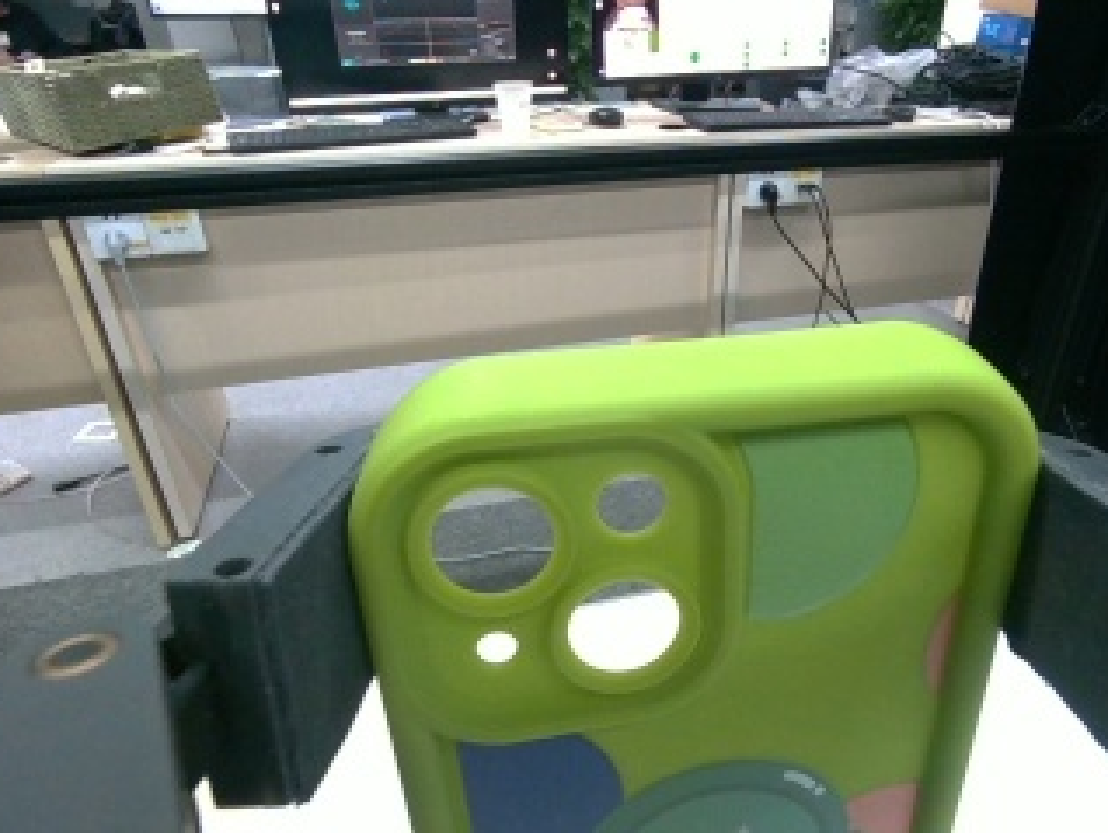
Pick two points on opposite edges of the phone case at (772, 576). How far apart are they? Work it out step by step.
Physical size ≈ 7.1 cm
Edges: (357, 576), (1008, 576)
Apparent size = 1008 − 357 = 651 px
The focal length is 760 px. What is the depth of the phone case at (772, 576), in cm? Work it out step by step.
Depth = focal length × physical size / apparent size = 760 × 7.1 / 651 = 8.3 cm
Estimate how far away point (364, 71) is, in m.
1.625
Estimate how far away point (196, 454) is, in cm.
174.7
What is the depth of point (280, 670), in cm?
6.6
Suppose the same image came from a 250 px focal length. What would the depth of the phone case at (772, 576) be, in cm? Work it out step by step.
Depth = focal length × physical size / apparent size = 250 × 7.1 / 651 = 2.7 cm
